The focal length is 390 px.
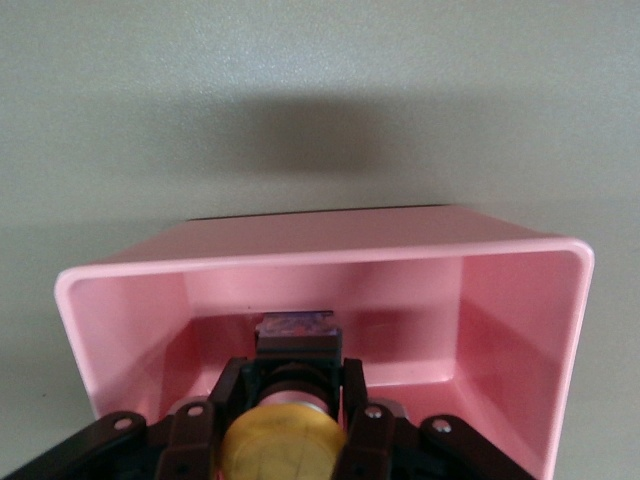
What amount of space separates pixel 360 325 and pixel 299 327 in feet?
0.131

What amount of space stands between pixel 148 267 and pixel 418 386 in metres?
0.152

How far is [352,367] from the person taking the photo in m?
0.147

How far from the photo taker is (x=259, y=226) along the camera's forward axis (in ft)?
0.487

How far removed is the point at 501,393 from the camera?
0.512 feet

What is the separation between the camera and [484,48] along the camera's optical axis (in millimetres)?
155

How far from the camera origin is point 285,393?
0.424 feet

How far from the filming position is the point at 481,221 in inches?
5.51

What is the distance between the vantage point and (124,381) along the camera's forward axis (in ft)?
0.411

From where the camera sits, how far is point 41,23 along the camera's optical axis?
14.6 cm

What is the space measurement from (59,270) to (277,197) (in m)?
0.107

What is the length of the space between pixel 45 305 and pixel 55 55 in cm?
11.1

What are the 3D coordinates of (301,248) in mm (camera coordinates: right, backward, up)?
(-6, -113, -2)

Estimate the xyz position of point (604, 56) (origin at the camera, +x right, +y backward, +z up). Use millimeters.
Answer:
(116, -158, 76)

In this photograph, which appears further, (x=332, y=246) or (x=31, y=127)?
(x=31, y=127)

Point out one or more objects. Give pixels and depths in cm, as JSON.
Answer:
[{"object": "box", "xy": [510, 301], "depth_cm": 14.5}, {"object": "yellow button", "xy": [282, 445], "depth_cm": 10.9}]

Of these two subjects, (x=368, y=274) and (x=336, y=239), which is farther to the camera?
(x=368, y=274)
